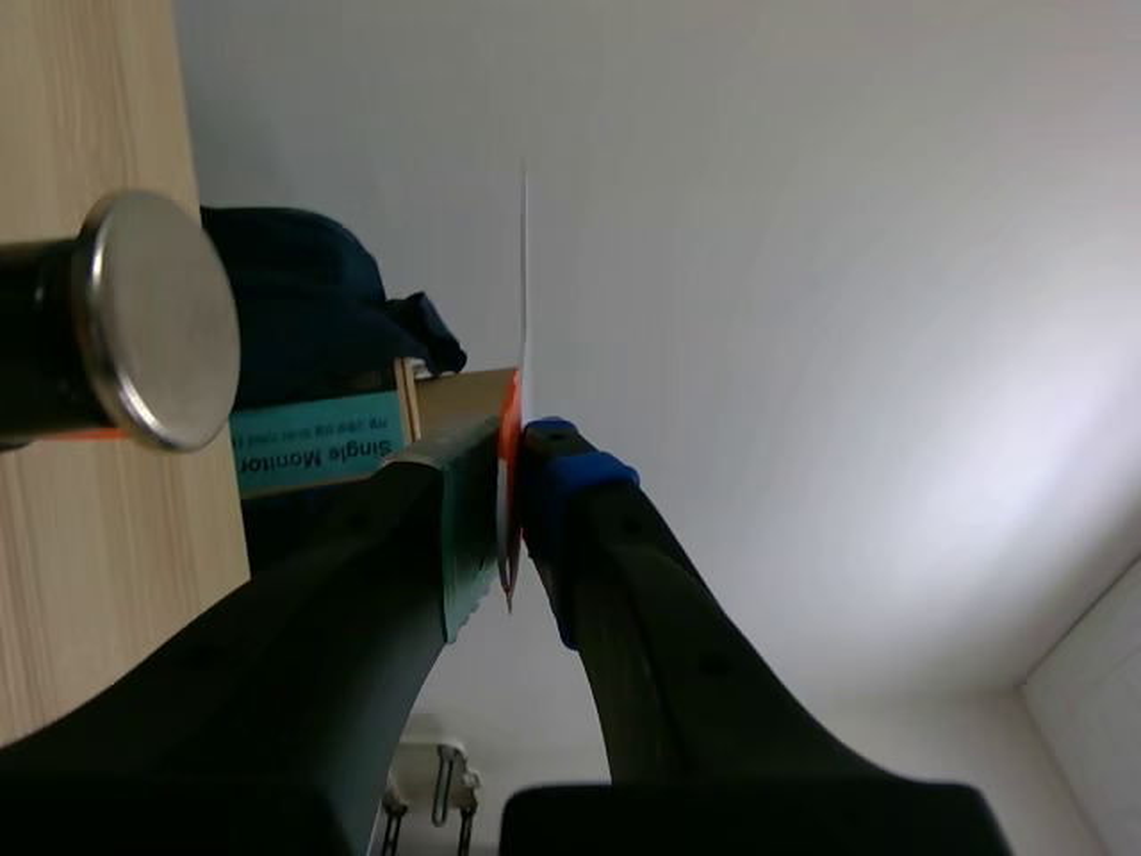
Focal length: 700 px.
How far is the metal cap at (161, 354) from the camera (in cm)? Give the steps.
Actual size: about 4.6 cm
Edges: (130, 194), (181, 451)
Size in pixels = sqrt((181 - 130)^2 + (451 - 194)^2) = 262 px
Depth = focal length * actual size / size in pixels = 700 * 4.6 / 262 = 12.3 cm
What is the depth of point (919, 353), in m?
1.222
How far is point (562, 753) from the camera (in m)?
2.397
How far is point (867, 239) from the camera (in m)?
1.043
